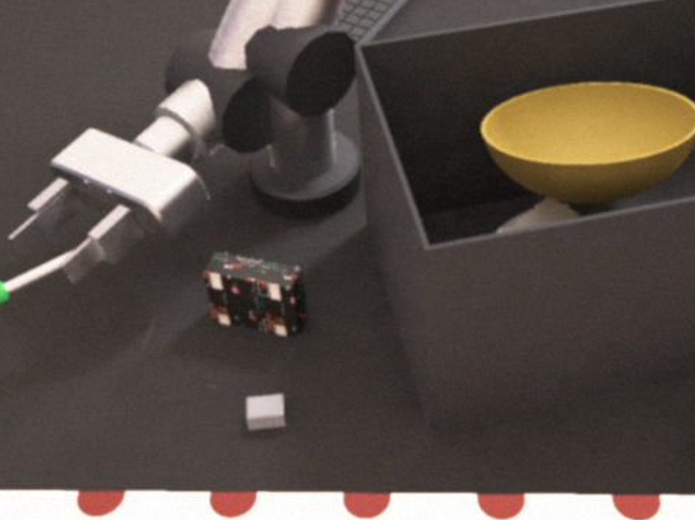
Which sits closer to the camera, the point at (365, 35) or the bowl located at (592, 137), in this frame?
the bowl located at (592, 137)
What depth would a depth sensor at the camera report for the point at (423, 238), in cm?
approx. 81 centimetres
Which of these two is further from the camera: the point at (467, 469), the point at (66, 70)?
the point at (66, 70)
In three-dimensional space, how far apart are the box located at (256, 294) and the bowl located at (592, 137), in cm?
approx. 34 centimetres
So how far is the point at (365, 35) from the point at (617, 151), in cm?
approx. 44 centimetres
For the point at (481, 214) and the point at (553, 323), which is farther from the camera?
the point at (481, 214)
